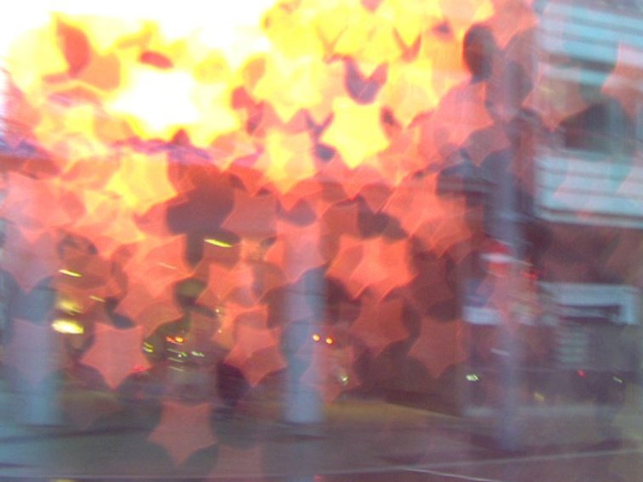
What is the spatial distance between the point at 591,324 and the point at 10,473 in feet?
45.8

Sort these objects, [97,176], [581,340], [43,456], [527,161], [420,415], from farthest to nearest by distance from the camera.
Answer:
1. [581,340]
2. [420,415]
3. [97,176]
4. [527,161]
5. [43,456]

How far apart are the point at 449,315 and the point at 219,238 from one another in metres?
5.69

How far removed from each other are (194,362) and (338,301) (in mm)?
5113

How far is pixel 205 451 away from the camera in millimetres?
13627

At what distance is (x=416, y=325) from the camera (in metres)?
21.7

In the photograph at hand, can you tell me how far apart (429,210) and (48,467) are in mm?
9769

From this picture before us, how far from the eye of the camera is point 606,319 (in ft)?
66.9

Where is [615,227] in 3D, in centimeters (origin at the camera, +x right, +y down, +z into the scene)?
(690, -31, 1942)

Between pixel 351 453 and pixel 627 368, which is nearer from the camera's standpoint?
pixel 351 453

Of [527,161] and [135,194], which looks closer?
[527,161]

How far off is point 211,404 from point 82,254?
518 centimetres

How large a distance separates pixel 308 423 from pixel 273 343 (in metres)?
5.69

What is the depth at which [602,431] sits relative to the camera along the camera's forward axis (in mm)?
16157

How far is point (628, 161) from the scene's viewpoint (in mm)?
18424

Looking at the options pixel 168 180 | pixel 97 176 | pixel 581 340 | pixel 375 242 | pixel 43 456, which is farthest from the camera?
pixel 375 242

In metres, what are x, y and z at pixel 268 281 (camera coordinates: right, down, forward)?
(-1.39, 1.07, 22.84)

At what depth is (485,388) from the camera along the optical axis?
1938cm

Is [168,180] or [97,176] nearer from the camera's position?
[168,180]

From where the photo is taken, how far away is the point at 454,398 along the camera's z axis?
19.6 m

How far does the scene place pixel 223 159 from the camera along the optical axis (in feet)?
58.5

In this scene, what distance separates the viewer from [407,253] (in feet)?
73.2

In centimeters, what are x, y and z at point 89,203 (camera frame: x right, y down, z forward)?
(-460, -69, 1754)
